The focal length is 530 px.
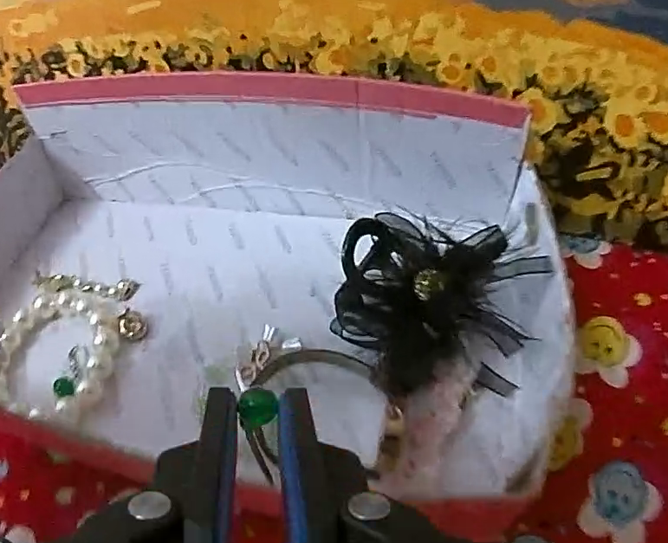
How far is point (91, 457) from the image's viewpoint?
0.173m

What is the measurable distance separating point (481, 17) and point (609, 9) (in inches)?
2.50

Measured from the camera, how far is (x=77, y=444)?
0.521ft

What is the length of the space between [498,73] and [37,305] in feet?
0.846

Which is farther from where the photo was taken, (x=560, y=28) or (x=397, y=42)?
(x=397, y=42)

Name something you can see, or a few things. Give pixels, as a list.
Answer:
- green bead earring [258, 408]

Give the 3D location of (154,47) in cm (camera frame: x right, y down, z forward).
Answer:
(-9.6, -12.6, 26.5)

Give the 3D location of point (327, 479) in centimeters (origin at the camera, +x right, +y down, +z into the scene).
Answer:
(0.0, 3.6, 8.8)

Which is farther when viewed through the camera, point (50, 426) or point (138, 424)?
point (138, 424)

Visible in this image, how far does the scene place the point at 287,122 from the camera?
247mm

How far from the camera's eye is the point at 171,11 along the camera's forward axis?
0.814ft

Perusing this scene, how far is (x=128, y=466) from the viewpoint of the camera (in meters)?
0.170

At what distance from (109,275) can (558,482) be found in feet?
0.784

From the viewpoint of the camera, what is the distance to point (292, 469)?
0.090m

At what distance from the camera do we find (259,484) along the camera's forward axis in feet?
0.546

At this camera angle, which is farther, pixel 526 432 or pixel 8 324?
pixel 8 324

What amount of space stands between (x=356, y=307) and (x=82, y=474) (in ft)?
0.440

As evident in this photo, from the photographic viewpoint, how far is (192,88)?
0.783ft
